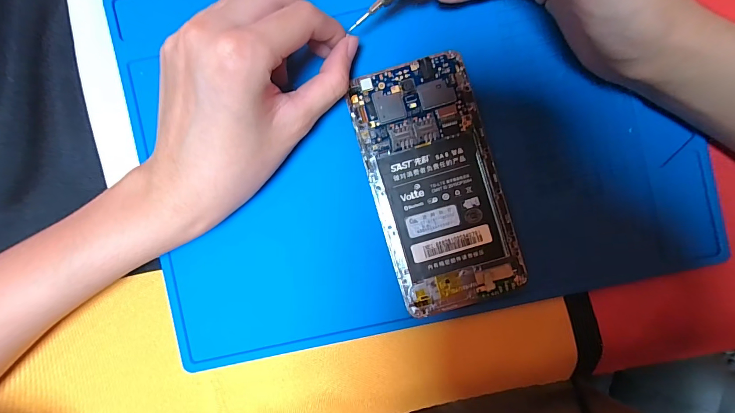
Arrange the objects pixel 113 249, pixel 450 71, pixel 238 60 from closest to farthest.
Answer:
1. pixel 238 60
2. pixel 113 249
3. pixel 450 71

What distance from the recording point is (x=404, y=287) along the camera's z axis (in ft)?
0.660

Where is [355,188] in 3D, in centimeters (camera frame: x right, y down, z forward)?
(-0.7, -1.1, 20.7)

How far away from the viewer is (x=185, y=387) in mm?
210

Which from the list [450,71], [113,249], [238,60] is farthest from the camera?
[450,71]

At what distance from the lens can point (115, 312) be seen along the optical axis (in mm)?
213

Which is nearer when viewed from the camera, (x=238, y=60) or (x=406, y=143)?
(x=238, y=60)

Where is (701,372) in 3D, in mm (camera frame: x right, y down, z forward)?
(405, 202, 427)

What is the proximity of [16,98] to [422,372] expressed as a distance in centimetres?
29.0

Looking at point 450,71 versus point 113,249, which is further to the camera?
point 450,71

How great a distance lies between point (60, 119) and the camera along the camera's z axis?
0.210 m

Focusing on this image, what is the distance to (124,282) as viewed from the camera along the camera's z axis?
0.210 meters

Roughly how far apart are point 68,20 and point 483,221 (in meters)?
0.275

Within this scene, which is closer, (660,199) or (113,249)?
(113,249)

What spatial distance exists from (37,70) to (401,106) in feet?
0.712

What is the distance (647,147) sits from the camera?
20.4 centimetres

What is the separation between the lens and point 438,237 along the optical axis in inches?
7.95

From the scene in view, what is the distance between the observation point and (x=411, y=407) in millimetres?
219

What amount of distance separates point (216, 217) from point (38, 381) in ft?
0.532

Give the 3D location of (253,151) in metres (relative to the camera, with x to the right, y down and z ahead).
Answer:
(-0.055, -0.027, 0.169)

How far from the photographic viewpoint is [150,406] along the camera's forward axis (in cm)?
21.2

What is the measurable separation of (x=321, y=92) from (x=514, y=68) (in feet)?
0.376

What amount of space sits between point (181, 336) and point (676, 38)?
0.291 m
